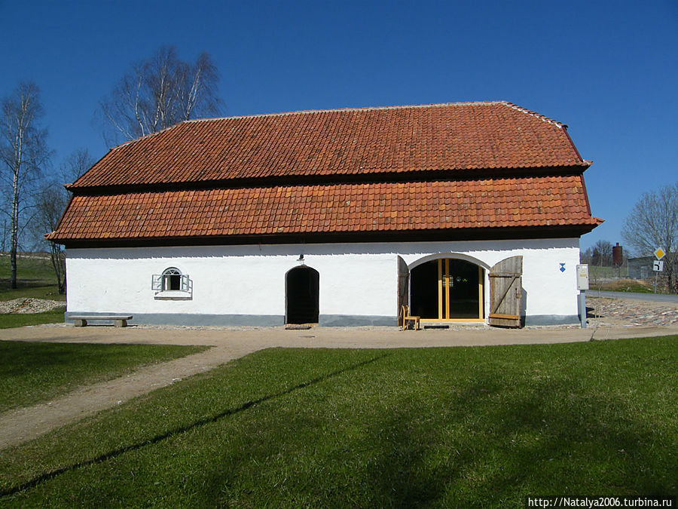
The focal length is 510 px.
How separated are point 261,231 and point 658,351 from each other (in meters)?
11.8

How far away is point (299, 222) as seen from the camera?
682 inches

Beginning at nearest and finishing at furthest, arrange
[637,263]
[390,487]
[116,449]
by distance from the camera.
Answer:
1. [390,487]
2. [116,449]
3. [637,263]

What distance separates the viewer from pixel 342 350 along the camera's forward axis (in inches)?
466

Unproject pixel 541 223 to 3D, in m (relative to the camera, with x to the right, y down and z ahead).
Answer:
(6.20, -0.95, 15.72)

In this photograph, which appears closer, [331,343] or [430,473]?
[430,473]

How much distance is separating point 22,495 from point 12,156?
39.3m

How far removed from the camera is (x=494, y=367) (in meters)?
8.66

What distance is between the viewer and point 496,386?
7.25 m

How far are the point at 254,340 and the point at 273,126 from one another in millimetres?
11515

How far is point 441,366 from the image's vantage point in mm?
8992

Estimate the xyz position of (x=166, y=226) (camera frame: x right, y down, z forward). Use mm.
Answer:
(-6162, -993, 18266)

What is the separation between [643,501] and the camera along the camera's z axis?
3.74 meters

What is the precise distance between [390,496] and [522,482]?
109cm

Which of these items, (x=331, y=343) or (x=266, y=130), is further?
(x=266, y=130)

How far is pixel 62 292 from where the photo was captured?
37.6 meters

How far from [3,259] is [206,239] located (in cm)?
6234

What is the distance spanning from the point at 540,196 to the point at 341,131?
862 cm

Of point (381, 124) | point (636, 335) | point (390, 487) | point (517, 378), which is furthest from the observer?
point (381, 124)

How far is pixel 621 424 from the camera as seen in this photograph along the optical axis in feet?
17.6

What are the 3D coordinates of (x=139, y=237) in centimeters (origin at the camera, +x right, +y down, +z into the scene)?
(-709, -59, 1823)

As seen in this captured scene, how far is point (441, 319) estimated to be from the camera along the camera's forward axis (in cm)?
1755

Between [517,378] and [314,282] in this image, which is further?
[314,282]
